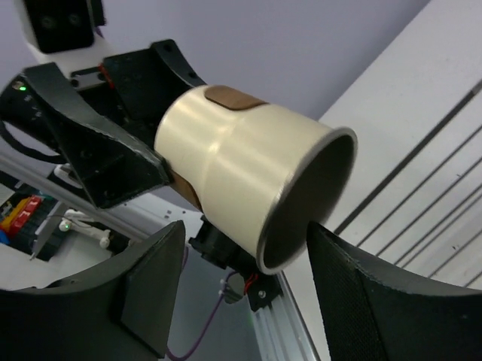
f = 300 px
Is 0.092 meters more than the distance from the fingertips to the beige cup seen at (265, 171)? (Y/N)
Y

